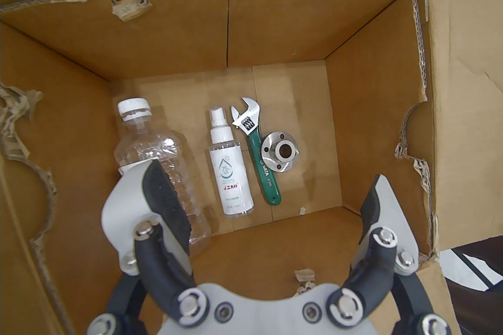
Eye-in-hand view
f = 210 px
Tell me how wide the white label @ (228, 166) is.
3.9 centimeters.
Pick the nearer of the green-handled adjustable wrench @ (246, 121) and the cardboard box @ (379, 71).
The cardboard box.
Work out how long the white label @ (228, 166) is.
8.4 centimeters.
